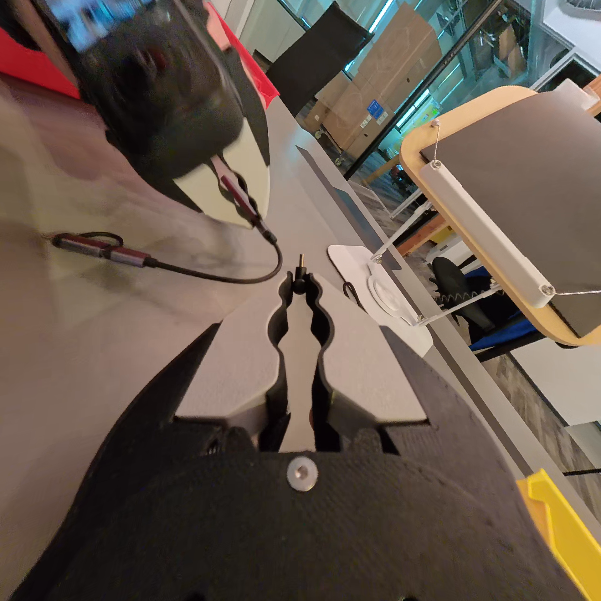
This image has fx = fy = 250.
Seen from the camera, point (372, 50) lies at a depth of 311 centimetres.
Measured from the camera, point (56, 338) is 14 centimetres away.
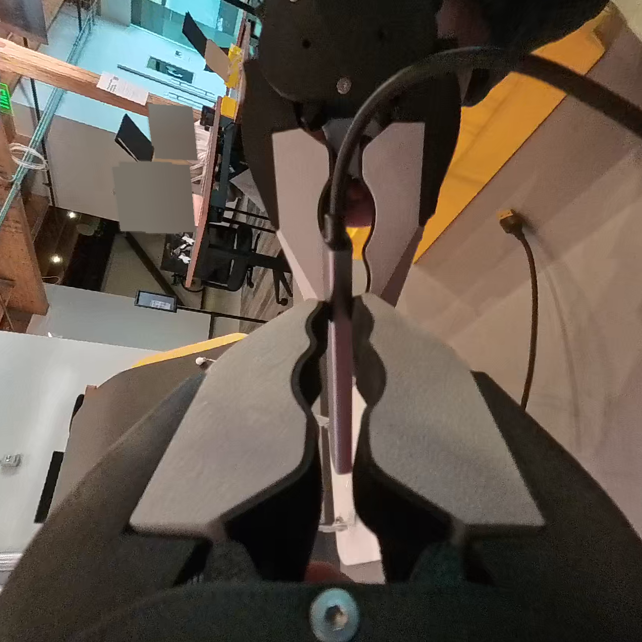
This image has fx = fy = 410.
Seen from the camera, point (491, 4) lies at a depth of 21 centimetres.
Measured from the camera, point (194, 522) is 6 centimetres away.
